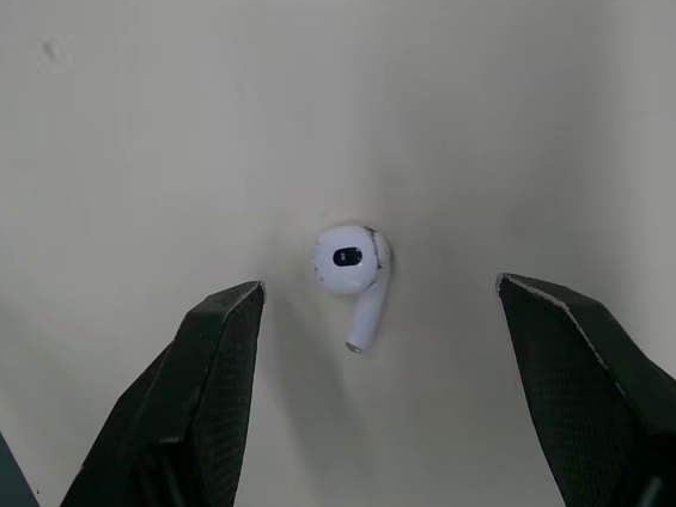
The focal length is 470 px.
[request] camera distance: the spot at pixel [17, 438] less than the white earbud @ [352, 261]? Reply YES or NO.
[reply] NO
